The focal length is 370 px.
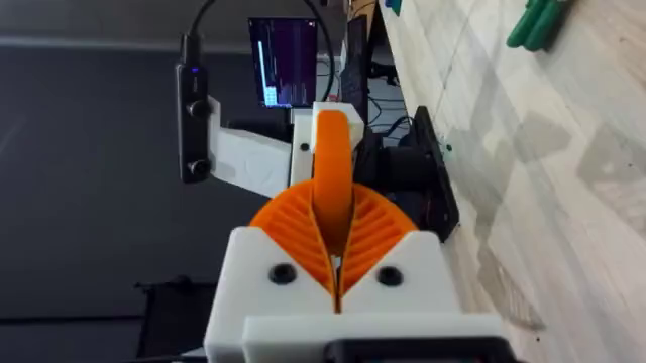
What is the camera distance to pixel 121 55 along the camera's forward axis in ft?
8.196

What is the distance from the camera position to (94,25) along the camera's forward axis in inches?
98.04

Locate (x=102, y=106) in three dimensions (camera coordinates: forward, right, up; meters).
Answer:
(2.310, -1.409, 0.438)

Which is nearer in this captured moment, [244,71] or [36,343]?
[36,343]

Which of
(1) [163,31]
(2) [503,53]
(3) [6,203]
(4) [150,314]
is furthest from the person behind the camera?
(1) [163,31]

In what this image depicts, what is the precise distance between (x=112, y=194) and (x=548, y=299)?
2272 mm

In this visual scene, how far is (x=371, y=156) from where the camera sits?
473mm

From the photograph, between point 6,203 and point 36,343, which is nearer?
point 36,343

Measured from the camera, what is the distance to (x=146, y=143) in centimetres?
222.7

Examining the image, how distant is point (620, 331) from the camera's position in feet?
0.728

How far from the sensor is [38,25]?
2.399 meters

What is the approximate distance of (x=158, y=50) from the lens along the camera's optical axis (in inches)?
100.49

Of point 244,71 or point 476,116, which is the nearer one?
point 476,116

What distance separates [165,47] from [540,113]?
110.94 inches

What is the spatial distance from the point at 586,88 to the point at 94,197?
2355mm

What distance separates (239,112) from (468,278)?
83.14 inches

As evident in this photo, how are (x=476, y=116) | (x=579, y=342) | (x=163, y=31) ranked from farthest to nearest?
(x=163, y=31), (x=476, y=116), (x=579, y=342)

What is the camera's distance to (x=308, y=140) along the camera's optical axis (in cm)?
32.4

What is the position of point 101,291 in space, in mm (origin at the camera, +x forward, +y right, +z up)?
(1881, -1153, -593)

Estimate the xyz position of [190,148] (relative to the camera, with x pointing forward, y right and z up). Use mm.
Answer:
(379, -141, 28)

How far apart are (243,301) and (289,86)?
1927 millimetres

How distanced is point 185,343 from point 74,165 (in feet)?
4.107

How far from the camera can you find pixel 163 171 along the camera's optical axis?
7.089 feet
